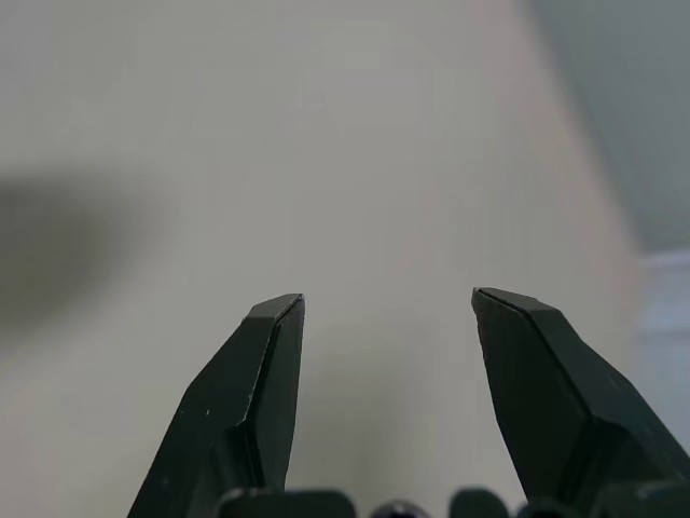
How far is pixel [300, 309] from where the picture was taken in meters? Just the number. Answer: 0.094
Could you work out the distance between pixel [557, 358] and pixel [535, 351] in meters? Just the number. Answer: 0.005
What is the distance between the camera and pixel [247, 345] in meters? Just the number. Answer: 0.073
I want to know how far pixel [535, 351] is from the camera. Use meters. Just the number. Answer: 0.073
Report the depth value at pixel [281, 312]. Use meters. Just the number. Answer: 0.083
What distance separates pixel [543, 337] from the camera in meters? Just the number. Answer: 0.072
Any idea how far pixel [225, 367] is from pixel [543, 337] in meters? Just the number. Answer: 0.054
